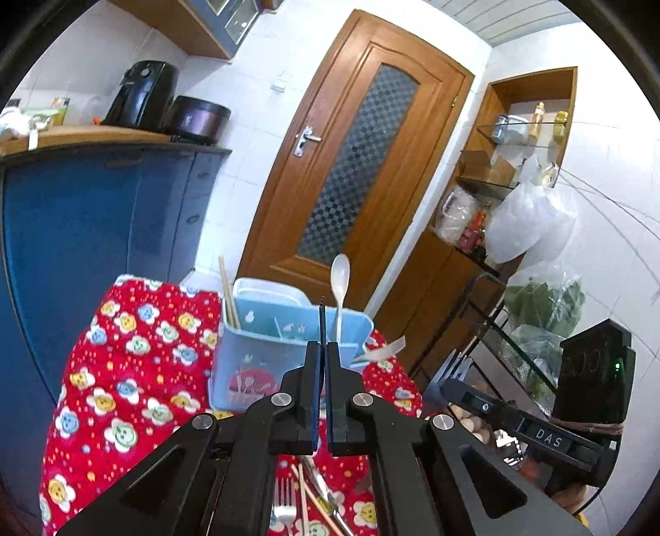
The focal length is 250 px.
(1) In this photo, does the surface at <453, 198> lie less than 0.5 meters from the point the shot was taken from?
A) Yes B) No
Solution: B)
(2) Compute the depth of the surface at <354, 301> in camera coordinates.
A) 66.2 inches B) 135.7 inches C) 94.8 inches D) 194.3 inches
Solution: A)
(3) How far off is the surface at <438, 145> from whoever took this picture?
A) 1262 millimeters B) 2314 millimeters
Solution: A)
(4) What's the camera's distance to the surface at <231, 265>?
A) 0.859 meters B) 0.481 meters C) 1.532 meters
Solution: C)
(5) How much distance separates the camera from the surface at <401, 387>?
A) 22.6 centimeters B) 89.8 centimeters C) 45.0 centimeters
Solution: C)
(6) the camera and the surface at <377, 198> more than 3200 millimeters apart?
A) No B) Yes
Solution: A)
